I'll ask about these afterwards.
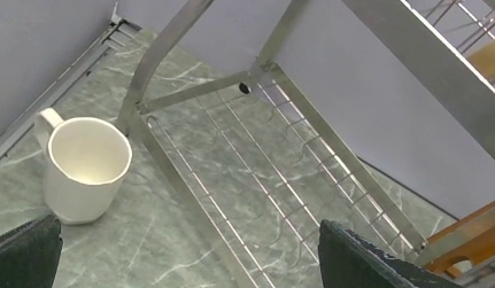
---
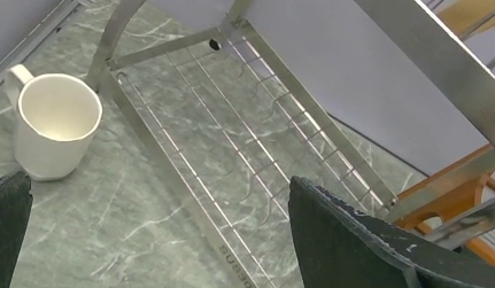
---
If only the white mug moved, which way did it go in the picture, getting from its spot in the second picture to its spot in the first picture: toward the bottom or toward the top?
toward the bottom

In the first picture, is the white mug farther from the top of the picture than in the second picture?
yes

